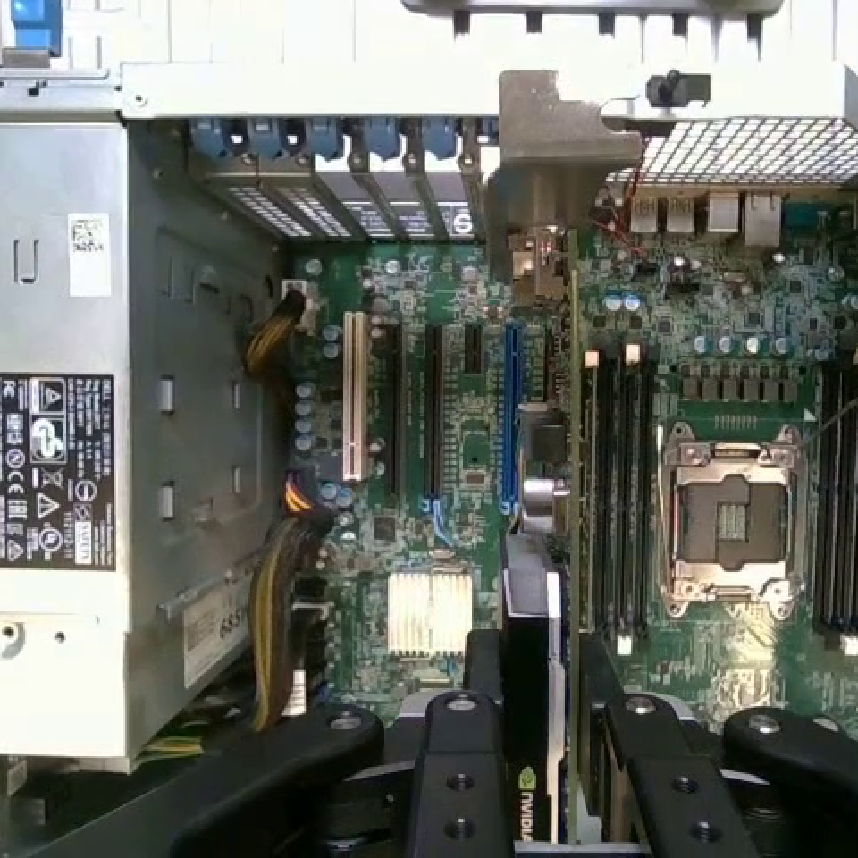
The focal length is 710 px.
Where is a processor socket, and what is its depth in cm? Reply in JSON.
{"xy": [737, 526], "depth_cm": 36.6}
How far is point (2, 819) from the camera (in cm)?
26.1
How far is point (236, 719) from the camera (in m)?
0.32
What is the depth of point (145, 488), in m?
0.24
